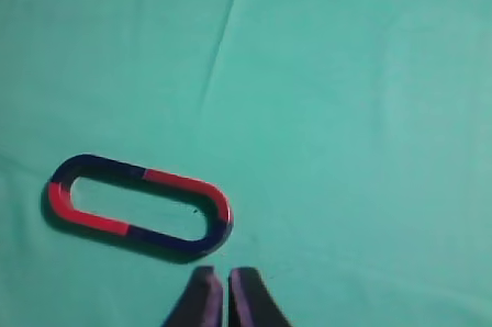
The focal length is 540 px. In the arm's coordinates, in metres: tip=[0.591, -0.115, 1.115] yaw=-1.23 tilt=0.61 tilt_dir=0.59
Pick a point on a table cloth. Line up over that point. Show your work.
Table cloth: at (238, 0)
Going straight down, the gripper lands at: (281, 238)
Gap right in the image ≈ -0.036 m
Gap up in the image ≈ 0.225 m
Image right, in the arm's axes = (cos(yaw), sin(yaw)) = (cos(-1.23), sin(-1.23)) = (0.334, -0.942)
Image up, in the arm's axes = (-sin(yaw), cos(yaw)) = (0.942, 0.334)
Move = gap right * image right + gap up * image up = -0.036 * (0.334, -0.942) + 0.225 * (0.942, 0.334) = (0.200, 0.109) m
Goal = tip + move = (0.591, -0.115) + (0.200, 0.109) = (0.791, -0.006) m
Length of the move = sqrt(0.200^2 + 0.109^2) = 0.228 m
Already lined up (within 0.02 m)? 0.228 >= 0.02, so no
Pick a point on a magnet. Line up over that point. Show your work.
Magnet: at (165, 240)
Going straight down, the gripper lands at: (281, 238)
Gap right in the image ≈ -0.094 m
Gap up in the image ≈ -0.002 m
Image right, in the arm's axes = (cos(yaw), sin(yaw)) = (cos(-1.23), sin(-1.23)) = (0.334, -0.942)
Image up, in the arm's axes = (-sin(yaw), cos(yaw)) = (0.942, 0.334)
Move = gap right * image right + gap up * image up = -0.094 * (0.334, -0.942) + (-0.002) * (0.942, 0.334) = (-0.033, 0.088) m
Goal = tip + move = (0.591, -0.115) + (-0.033, 0.088) = (0.558, -0.027) m
Length of the move = sqrt((-0.033)^2 + 0.088^2) = 0.094 m
Already lined up (within 0.02 m)? 0.094 >= 0.02, so no
